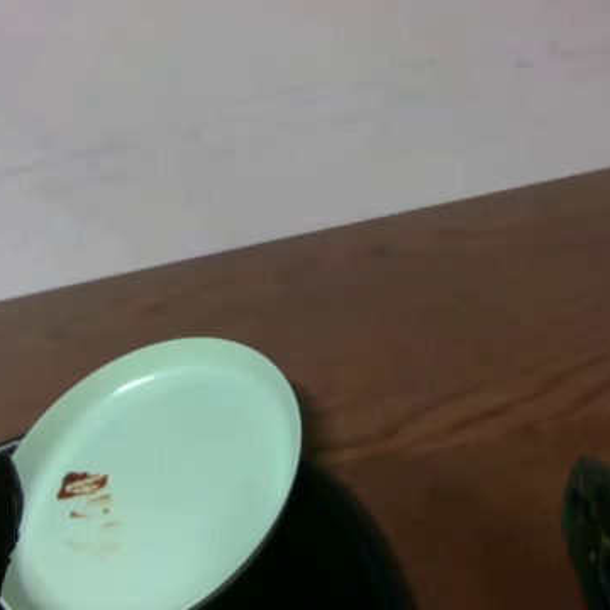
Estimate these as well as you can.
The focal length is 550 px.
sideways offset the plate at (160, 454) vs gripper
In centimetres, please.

7.4 cm to the left

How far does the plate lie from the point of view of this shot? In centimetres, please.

~32.2 cm

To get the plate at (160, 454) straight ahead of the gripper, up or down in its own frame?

down

